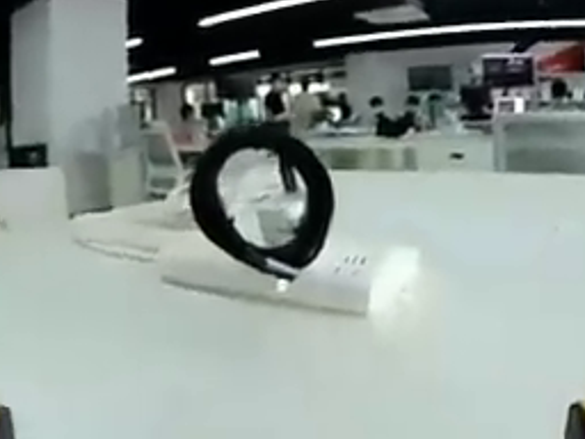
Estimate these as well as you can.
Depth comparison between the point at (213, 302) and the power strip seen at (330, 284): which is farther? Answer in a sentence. Looking at the point at (213, 302) and the power strip seen at (330, 284), the one further back is the point at (213, 302).
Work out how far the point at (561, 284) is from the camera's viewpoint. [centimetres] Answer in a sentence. The camera sees the point at (561, 284) at a depth of 37.7 centimeters.
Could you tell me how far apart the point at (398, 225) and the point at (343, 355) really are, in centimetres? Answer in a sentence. The 3D distance between the point at (398, 225) and the point at (343, 355) comes to 34.0 centimeters.
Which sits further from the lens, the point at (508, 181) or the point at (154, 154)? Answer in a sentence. Out of the point at (154, 154) and the point at (508, 181), the one further from the camera is the point at (154, 154).
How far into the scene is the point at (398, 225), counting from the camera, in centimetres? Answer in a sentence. The camera's distance to the point at (398, 225) comes out to 59.6 centimeters.
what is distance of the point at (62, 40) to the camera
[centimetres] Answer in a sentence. The camera sees the point at (62, 40) at a depth of 414.1 centimeters.
